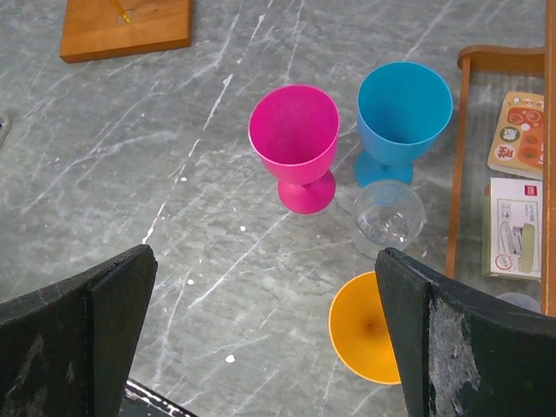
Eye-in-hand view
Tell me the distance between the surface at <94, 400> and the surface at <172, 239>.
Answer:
41.6 centimetres
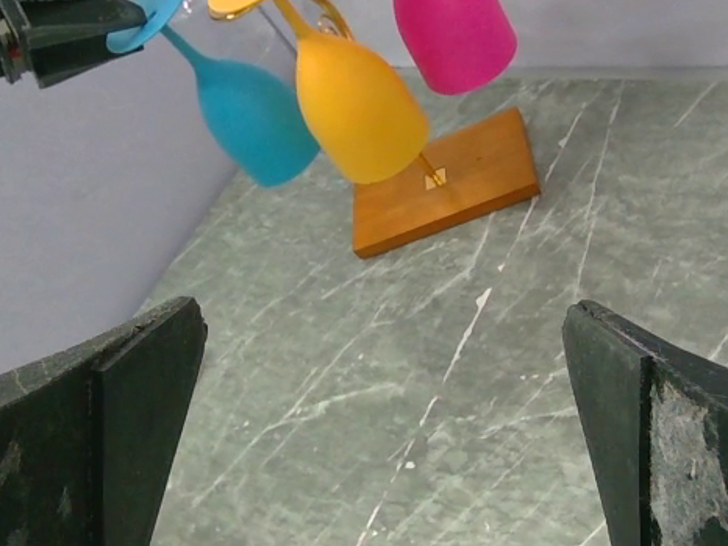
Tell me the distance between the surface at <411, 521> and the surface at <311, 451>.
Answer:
12.9 centimetres
